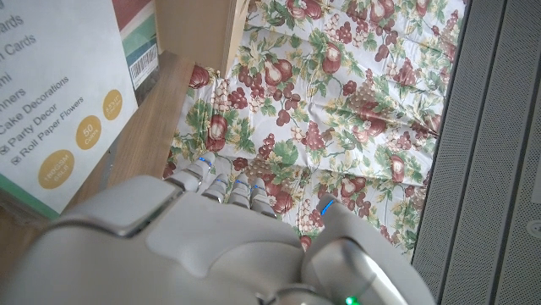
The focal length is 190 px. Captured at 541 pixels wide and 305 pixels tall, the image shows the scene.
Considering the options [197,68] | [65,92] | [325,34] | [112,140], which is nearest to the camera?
[65,92]

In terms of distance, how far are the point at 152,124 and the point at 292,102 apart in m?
0.398

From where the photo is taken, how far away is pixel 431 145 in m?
0.708

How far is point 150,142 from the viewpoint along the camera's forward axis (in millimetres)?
383

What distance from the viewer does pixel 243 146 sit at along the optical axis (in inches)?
21.58

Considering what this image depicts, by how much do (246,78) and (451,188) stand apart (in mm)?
1378

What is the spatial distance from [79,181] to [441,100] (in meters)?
1.009

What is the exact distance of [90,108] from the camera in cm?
19.2

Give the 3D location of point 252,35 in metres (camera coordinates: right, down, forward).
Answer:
(-0.060, -0.338, 0.555)

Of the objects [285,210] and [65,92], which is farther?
[285,210]

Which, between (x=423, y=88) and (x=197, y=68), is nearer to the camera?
(x=197, y=68)

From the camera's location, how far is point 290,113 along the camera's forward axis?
1.989 feet

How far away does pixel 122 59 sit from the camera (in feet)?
0.711

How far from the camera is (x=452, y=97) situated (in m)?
1.205

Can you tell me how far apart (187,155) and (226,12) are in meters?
0.390

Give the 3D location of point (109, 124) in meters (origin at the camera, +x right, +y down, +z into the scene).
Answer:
(-0.196, -0.039, 0.225)

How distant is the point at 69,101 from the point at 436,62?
0.987 m

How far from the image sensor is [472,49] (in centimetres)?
115.6

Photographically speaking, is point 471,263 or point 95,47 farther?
point 471,263

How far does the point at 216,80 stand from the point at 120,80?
13.55 inches

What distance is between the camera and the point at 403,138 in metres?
0.701

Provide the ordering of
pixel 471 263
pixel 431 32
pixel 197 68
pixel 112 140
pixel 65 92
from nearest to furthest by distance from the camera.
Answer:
pixel 65 92 < pixel 112 140 < pixel 197 68 < pixel 431 32 < pixel 471 263

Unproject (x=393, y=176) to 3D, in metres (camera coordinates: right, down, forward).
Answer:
(0.421, 0.057, 0.655)
